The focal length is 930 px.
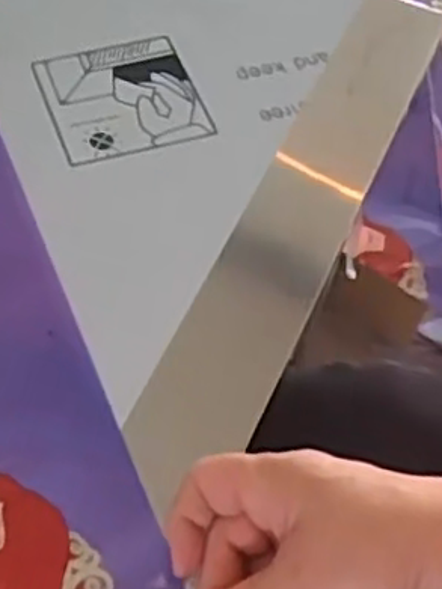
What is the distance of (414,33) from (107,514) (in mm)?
370

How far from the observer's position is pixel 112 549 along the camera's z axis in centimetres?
42.0

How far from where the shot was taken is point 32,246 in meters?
0.500

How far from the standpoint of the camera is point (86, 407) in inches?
17.96

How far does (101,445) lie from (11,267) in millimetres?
113

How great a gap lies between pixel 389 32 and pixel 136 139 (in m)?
0.183

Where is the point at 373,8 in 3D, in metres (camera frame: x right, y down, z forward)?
(0.099, -0.187, 0.607)

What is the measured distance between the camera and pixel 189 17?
1.980 ft

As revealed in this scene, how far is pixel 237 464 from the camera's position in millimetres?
400

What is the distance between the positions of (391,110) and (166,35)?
152 mm

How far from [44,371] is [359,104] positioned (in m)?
0.262

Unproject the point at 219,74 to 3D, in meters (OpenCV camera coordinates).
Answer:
(-0.001, -0.139, 0.581)

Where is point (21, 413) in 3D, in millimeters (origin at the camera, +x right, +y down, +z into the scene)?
(-98, 58, 453)

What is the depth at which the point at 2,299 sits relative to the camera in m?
0.483

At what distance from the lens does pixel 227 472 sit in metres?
0.401

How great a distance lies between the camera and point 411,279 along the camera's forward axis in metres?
0.886

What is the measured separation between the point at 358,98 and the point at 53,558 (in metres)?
0.333

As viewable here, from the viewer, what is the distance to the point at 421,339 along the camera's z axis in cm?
100.2
